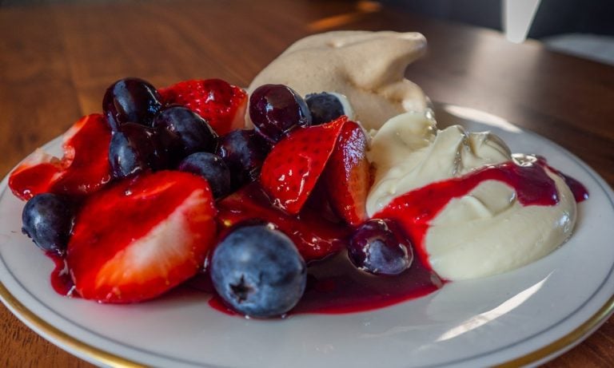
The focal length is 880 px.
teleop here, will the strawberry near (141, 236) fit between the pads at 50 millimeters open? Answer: yes
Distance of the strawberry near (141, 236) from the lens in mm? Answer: approximately 161 millimeters
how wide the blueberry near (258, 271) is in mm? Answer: approximately 17 millimeters
